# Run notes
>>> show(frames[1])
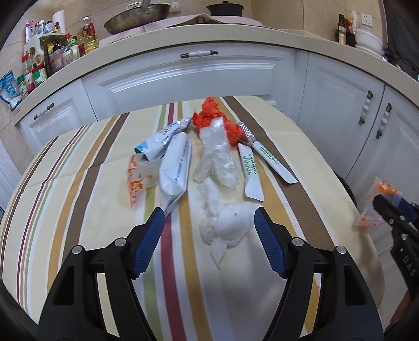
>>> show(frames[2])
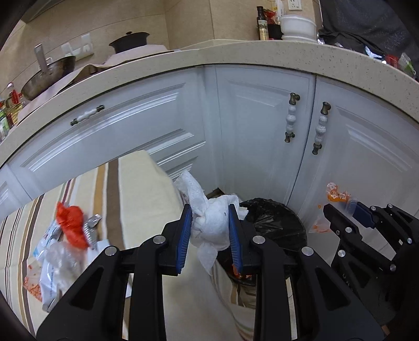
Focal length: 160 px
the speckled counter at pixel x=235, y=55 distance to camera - 338 mm
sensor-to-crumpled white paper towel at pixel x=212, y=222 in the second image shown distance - 109 mm
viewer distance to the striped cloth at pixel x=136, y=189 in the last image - 261 mm
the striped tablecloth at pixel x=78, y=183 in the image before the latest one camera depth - 205 mm
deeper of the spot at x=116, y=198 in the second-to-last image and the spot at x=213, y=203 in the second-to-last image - the spot at x=116, y=198 in the second-to-last image
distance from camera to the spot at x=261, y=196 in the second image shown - 579 mm
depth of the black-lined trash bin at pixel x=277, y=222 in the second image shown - 476 mm
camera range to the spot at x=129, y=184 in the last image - 272 mm
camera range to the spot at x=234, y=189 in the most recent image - 746 mm
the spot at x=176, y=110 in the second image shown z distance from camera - 538 mm
